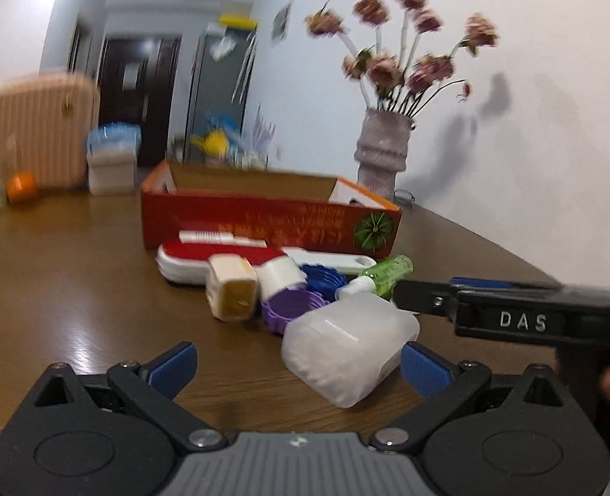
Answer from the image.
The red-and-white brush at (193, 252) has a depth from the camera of 30 cm.
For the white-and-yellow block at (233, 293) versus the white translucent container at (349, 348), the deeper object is the white-and-yellow block.
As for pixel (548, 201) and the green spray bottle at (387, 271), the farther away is pixel (548, 201).
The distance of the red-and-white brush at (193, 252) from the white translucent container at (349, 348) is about 18 cm.
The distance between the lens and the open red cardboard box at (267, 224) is 37 cm.
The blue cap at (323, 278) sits 32 cm from the camera.
